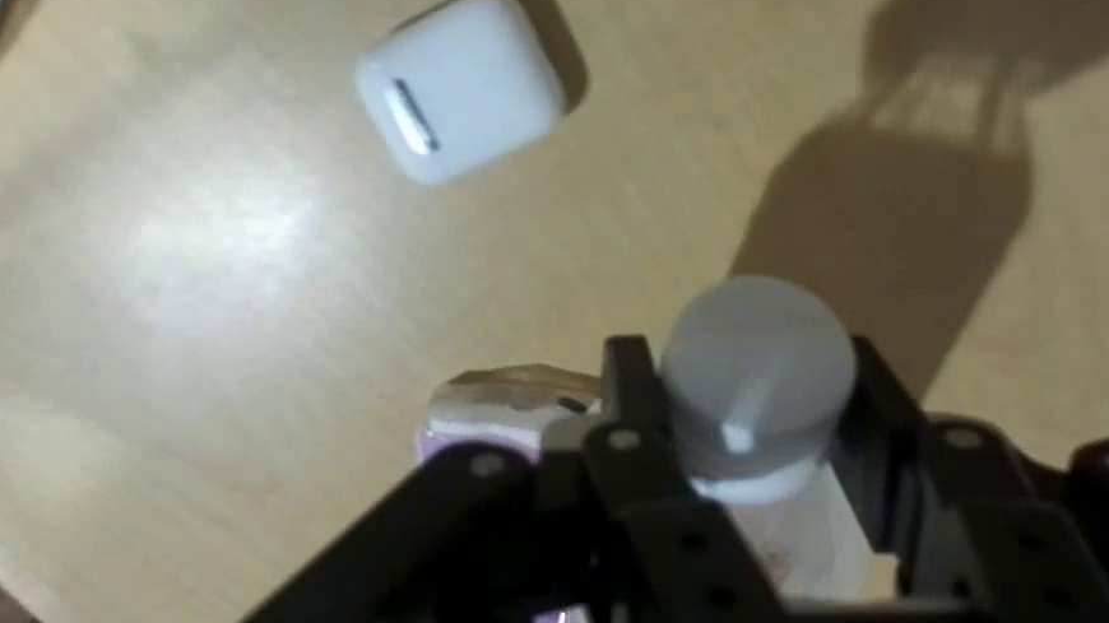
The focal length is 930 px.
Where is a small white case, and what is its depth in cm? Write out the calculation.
Location: (459, 88)
Endpoints: (379, 128), (541, 47)
Apparent span = sqrt((541 - 379)**2 + (128 - 47)**2) = 181 px
Real span ~ 5.1 cm
Depth = focal length * real span / apparent span = 930 * 5.1 / 181 = 26.2 cm
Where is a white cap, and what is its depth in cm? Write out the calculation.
Location: (759, 366)
Endpoints: (663, 357), (836, 423)
Apparent span = sqrt((836 - 663)**2 + (423 - 357)**2) = 185 px
Real span ~ 3.0 cm
Depth = focal length * real span / apparent span = 930 * 3.0 / 185 = 15.1 cm
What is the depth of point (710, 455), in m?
0.16
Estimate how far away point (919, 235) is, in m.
0.28
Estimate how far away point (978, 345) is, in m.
0.29
